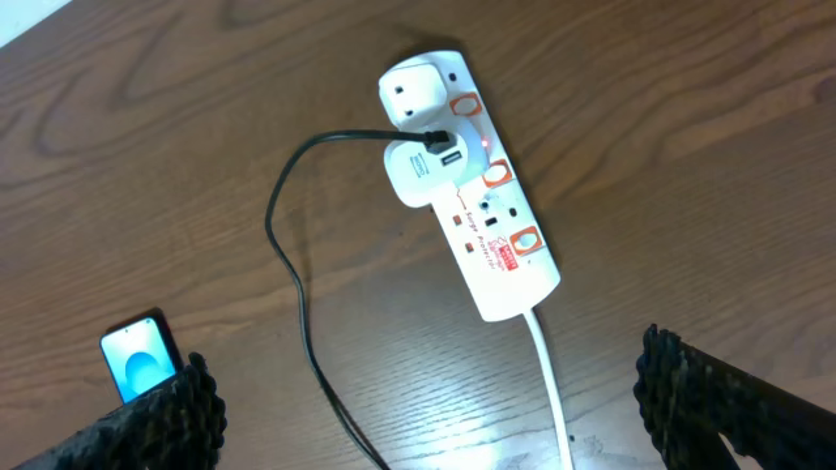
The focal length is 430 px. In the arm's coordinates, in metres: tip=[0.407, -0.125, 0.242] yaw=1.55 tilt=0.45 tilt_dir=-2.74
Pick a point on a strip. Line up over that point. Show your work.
Strip: at (503, 248)
Where the gripper would land: (474, 273)
Error right in the image ~ 0.022 m
Error up in the image ~ 0.019 m
Image right, in the arm's axes = (cos(yaw), sin(yaw)) = (cos(1.55), sin(1.55)) = (0.021, 1.000)
Image up, in the arm's axes = (-sin(yaw), cos(yaw)) = (-1.000, 0.021)
Move = error right * image right + error up * image up = 0.022 * (0.021, 1.000) + 0.019 * (-1.000, 0.021) = (-0.019, 0.022) m
Goal = tip + move = (0.407, -0.125) + (-0.019, 0.022) = (0.388, -0.103) m
Length of the move = sqrt((-0.019)**2 + 0.022**2) = 0.029 m
Lined up before the move (within 0.02 m)? 0.029 >= 0.02, so no
